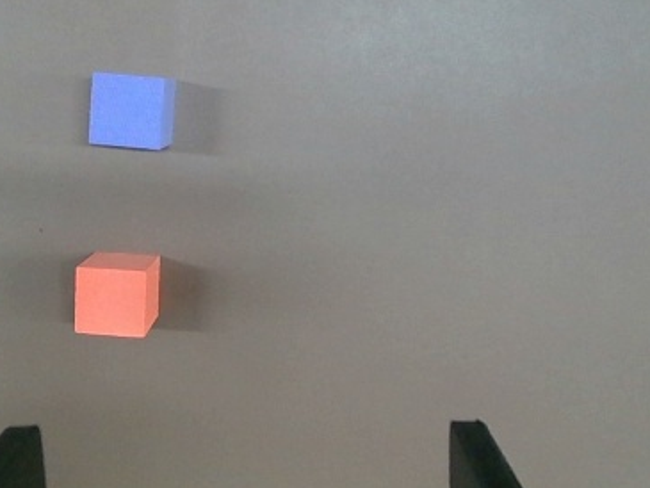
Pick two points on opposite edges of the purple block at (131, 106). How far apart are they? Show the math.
Real span ≈ 6.2 cm
Edges: (129, 149), (134, 74)
Span in pixels = √((134 - 129)² + (149 - 74)²) = 75 px
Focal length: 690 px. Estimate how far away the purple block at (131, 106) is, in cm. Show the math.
Distance from the camera = focal length × real span / span in pixels = 690 × 6.2 / 75 = 57.0 cm
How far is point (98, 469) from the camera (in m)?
0.69
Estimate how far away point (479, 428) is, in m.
0.14
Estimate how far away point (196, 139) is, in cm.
63.6
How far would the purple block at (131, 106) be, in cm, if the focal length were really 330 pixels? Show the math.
Distance from the camera = focal length × real span / span in pixels = 330 × 6.2 / 75 = 27.3 cm
